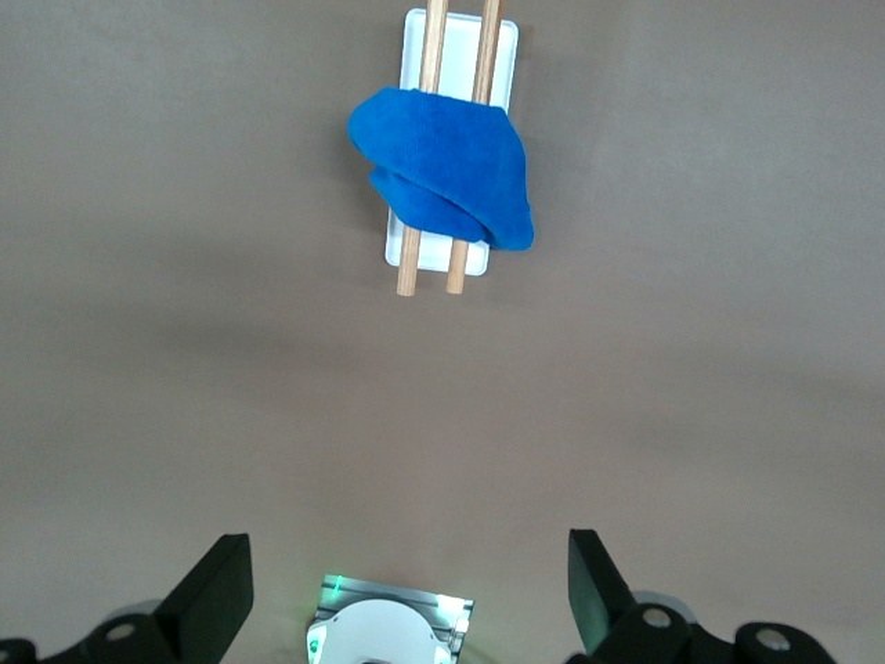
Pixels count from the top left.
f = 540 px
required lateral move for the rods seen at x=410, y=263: left
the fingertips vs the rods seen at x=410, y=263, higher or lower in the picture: lower
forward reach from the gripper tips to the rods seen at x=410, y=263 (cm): 28
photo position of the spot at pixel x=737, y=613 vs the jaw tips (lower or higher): lower
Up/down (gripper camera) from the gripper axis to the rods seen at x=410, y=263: up
